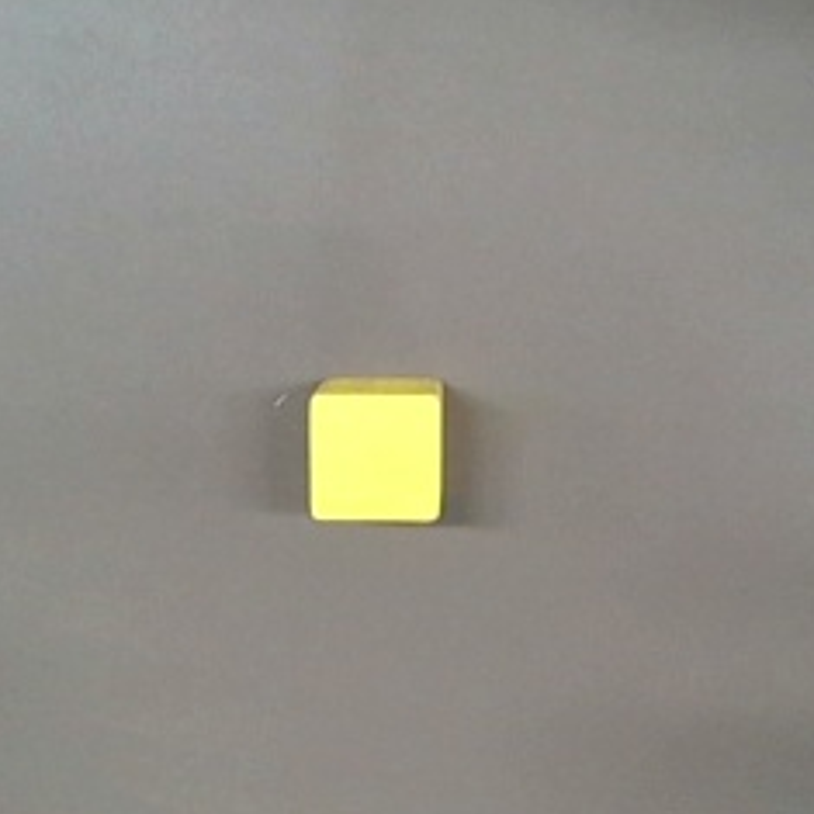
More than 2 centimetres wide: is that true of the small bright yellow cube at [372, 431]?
yes
